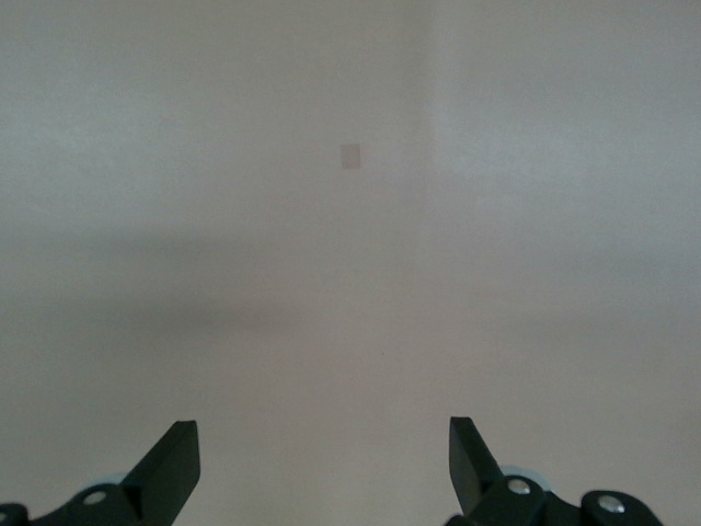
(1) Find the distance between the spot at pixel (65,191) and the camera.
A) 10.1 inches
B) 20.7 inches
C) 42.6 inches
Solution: B
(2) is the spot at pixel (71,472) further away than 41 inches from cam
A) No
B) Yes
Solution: A
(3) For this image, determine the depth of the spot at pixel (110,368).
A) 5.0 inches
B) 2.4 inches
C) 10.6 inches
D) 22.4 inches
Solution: D
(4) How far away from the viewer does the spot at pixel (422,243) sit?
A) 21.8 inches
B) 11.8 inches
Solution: A
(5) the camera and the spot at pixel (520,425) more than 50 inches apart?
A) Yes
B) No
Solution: B
